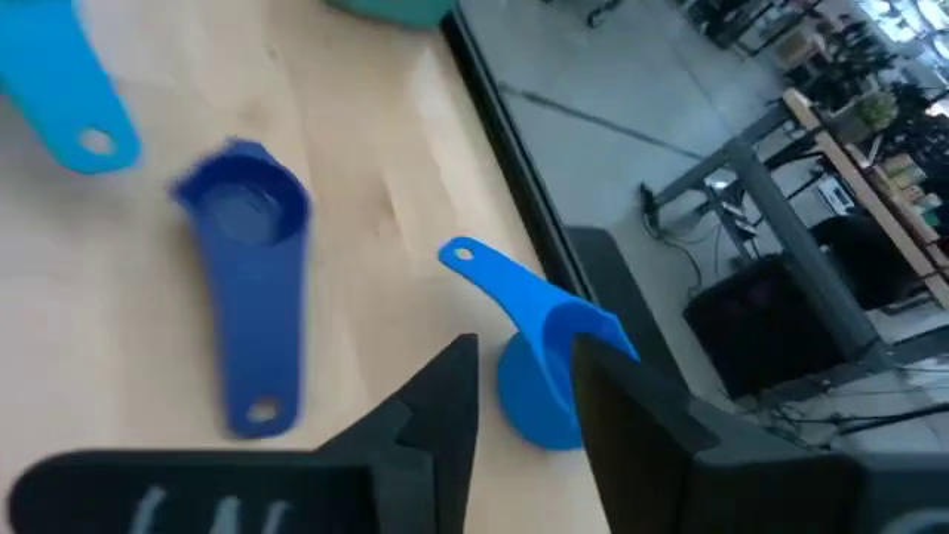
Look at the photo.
For the blue measuring cup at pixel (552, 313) and the blue handle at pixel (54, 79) to be equally far from the camera by moving only the blue handle, should the blue handle go toward the camera or away from the camera?
(a) toward the camera
(b) away from the camera
(b)

Tapping the blue handle on its left edge sends it which way, toward the centre or away from the centre of the image?
(a) toward the centre
(b) away from the centre
(a)

If motion from the blue measuring cup's position to the blue handle's position continued one more equal step, would it end up to the left or right of the blue handle?
(a) right
(b) left
(b)

If the image is read out row by row starting from the top, is the blue measuring cup reached before the blue handle?
(a) yes
(b) no
(b)

Suppose a depth sensor's output is colored so far things are bright and near things are dark. Which of the blue handle or the blue measuring cup shows up darker?
(a) the blue measuring cup
(b) the blue handle
(b)

